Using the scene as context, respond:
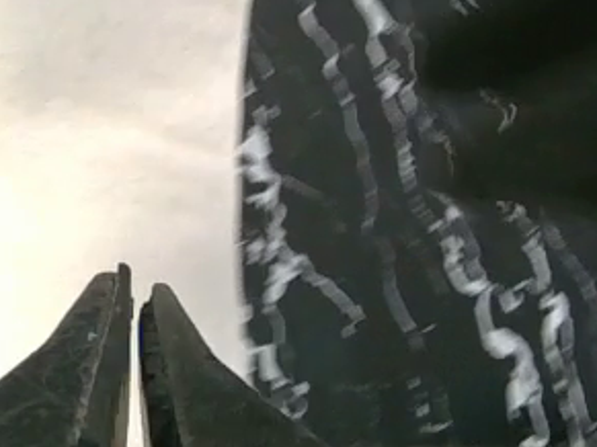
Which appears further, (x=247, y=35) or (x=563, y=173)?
(x=247, y=35)

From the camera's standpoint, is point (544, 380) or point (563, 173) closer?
point (563, 173)

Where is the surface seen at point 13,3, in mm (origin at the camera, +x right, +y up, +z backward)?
(-91, 71, -272)

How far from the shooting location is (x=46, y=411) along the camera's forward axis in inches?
3.42

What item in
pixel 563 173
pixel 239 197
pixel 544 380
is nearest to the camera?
pixel 563 173

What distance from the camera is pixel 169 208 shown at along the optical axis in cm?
31.9

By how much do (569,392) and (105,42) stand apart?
31.4 centimetres

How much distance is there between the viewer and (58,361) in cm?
10.1

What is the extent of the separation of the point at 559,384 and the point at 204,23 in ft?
0.897

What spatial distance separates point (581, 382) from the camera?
0.500m

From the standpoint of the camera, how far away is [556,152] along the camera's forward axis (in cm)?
17.3

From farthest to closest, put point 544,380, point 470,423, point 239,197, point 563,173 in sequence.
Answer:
point 544,380 > point 470,423 > point 239,197 > point 563,173

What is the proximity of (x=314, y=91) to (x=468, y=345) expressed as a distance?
14.6 cm

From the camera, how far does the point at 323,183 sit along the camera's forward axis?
380mm

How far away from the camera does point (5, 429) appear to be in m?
0.081

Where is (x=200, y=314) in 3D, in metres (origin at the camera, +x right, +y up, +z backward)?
(-0.038, -0.034, -0.332)

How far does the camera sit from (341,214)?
38.6cm

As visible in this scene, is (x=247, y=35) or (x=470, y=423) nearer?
(x=247, y=35)

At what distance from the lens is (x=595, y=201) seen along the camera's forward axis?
181mm

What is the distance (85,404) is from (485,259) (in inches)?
14.80

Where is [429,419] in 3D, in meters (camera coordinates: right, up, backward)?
(0.056, -0.087, -0.418)

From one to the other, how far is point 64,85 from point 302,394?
16.0 cm

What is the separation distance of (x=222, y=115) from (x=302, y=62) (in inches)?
2.00
